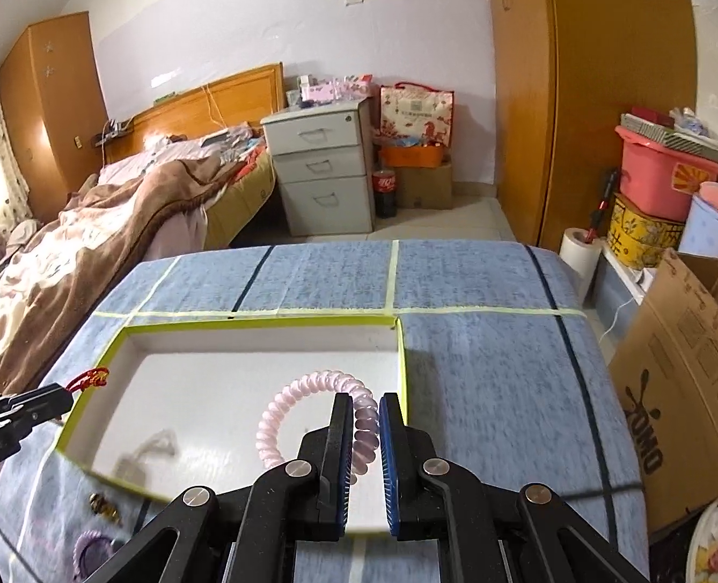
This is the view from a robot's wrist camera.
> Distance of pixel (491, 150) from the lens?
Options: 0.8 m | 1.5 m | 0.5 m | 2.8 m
1.5 m
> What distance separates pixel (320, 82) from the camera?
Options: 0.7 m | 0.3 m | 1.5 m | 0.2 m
1.5 m
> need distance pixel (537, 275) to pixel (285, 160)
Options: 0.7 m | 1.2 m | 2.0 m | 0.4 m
1.2 m
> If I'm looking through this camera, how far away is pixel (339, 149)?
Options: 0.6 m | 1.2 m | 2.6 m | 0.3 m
1.2 m
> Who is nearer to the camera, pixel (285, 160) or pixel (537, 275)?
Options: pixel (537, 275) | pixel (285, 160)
pixel (537, 275)
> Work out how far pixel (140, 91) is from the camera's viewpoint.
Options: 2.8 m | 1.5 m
1.5 m
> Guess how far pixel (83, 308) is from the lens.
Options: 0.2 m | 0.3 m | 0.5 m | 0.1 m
0.5 m
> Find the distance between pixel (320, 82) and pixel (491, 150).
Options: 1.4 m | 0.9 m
0.9 m
